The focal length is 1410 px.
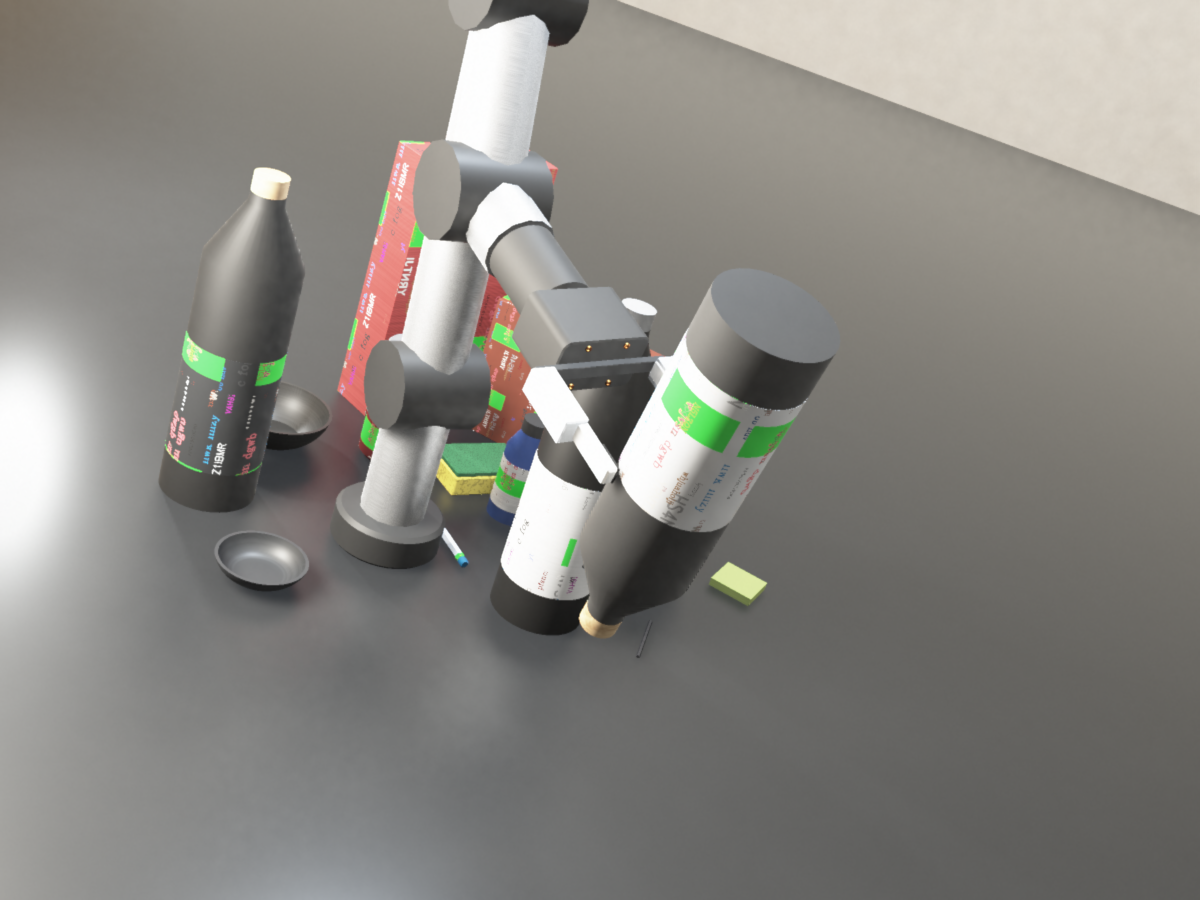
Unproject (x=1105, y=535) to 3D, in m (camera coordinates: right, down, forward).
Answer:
(0.673, 0.114, 1.871)

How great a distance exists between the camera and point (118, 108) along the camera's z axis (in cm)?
215.2

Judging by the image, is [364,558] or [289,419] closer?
[364,558]

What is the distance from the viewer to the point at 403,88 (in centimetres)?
276.0

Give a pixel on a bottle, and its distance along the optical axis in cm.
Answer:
(234, 353), 120.5 cm

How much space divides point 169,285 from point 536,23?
0.738 metres

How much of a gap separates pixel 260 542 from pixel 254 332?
7.31 inches

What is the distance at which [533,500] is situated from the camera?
1227 mm

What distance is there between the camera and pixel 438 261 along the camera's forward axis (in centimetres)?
118.2

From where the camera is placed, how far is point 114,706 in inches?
40.28

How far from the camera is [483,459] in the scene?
4.801ft

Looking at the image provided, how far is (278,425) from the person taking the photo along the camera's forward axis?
4.742 ft

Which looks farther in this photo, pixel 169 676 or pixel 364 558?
pixel 364 558

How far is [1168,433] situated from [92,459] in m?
1.754

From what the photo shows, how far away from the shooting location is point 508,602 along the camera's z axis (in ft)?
4.153

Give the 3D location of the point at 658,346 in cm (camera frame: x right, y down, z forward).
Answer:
(8.2, -14.5, 197.4)

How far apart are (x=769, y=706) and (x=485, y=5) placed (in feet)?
2.150
